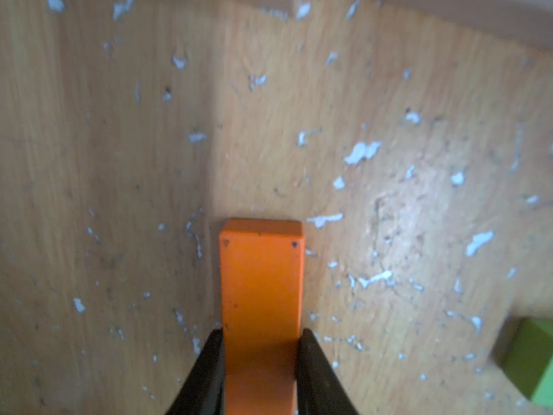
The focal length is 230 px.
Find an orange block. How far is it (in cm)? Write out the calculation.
Pixel: (262, 248)
Endpoints: (222, 316), (300, 316)
Span in pixels = 300 - 222 = 78 px
Physical span ~ 2.7 cm
Depth = focal length * physical span / span in pixels = 230 * 2.7 / 78 = 8.0 cm
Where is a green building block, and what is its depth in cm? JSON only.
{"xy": [530, 358], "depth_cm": 8.0}
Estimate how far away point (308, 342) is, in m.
0.08
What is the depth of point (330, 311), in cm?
9.2
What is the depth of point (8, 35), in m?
0.08
